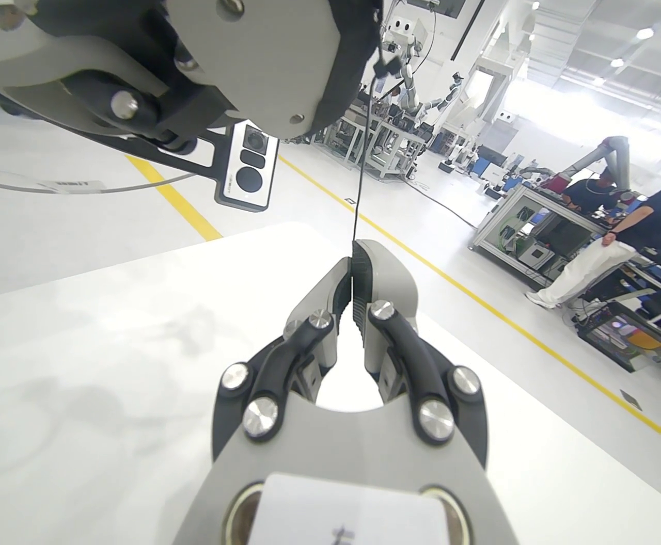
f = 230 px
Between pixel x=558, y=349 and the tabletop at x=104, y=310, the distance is 2.75 metres.
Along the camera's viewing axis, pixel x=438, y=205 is 4.22 metres out.
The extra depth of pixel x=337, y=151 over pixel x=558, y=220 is 1.34 metres.
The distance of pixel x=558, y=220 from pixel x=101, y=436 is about 3.74 metres.
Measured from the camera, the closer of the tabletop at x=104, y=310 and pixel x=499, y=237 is the tabletop at x=104, y=310.
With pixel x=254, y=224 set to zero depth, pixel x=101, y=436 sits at -1.46 metres.
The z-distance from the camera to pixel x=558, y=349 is 1.95 metres.
